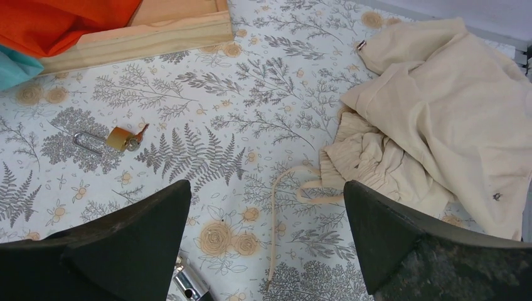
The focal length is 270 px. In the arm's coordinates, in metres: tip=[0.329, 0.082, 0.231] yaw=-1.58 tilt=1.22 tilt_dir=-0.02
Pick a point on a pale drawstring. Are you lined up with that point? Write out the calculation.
Pale drawstring: at (313, 184)
Going straight down, the gripper lands at: (265, 225)
Offset right in the image ≈ 0.067 m
Offset up in the image ≈ 0.055 m
Image right, in the arm's axes = (cos(yaw), sin(yaw)) = (cos(-1.58), sin(-1.58)) = (-0.009, -1.000)
Image up, in the arm's axes = (-sin(yaw), cos(yaw)) = (1.000, -0.009)
Move = offset right × image right + offset up × image up = 0.067 × (-0.009, -1.000) + 0.055 × (1.000, -0.009) = (0.054, -0.067) m
New position = tip + move = (0.329, 0.082) + (0.054, -0.067) = (0.383, 0.015) m
Distance to move = √(0.054² + (-0.067)²) = 0.086 m
Lined up (within 0.02 m)? 0.086 ≥ 0.02, so no
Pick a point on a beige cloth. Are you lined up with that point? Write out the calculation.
Beige cloth: at (446, 101)
Going straight down, the gripper lands at: (265, 225)
Offset right in the image ≈ 0.223 m
Offset up in the image ≈ 0.138 m
Image right, in the arm's axes = (cos(yaw), sin(yaw)) = (cos(-1.58), sin(-1.58)) = (-0.009, -1.000)
Image up, in the arm's axes = (-sin(yaw), cos(yaw)) = (1.000, -0.009)
Move = offset right × image right + offset up × image up = 0.223 × (-0.009, -1.000) + 0.138 × (1.000, -0.009) = (0.136, -0.224) m
New position = tip + move = (0.329, 0.082) + (0.136, -0.224) = (0.465, -0.142) m
Distance to move = √(0.136² + (-0.224)²) = 0.262 m
Lined up (within 0.02 m)? 0.262 ≥ 0.02, so no
